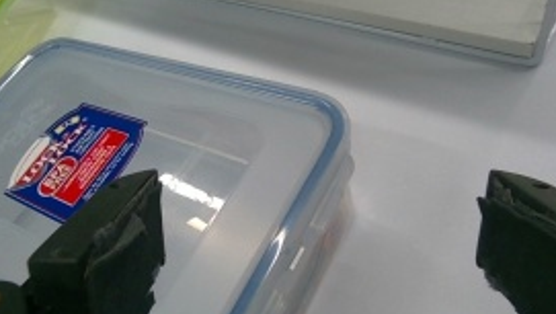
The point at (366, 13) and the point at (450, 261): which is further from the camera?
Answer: the point at (366, 13)
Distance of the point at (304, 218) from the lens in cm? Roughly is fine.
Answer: approximately 15 cm
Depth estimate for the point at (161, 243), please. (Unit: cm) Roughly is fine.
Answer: approximately 9 cm
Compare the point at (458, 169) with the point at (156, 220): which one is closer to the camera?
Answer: the point at (156, 220)
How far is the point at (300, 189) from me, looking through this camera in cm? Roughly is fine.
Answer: approximately 15 cm
